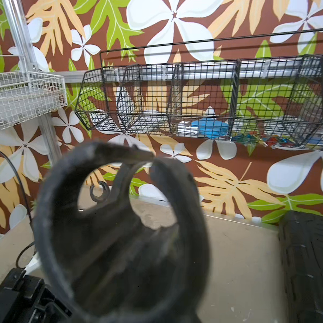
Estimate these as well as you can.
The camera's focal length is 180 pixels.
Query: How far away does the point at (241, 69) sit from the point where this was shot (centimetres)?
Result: 41.9 centimetres.
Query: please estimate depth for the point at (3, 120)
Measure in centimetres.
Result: 35.0 centimetres.
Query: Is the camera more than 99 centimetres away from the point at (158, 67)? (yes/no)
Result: No.
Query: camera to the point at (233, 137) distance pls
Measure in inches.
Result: 14.9 inches.
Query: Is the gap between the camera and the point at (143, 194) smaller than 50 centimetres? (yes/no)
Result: No.
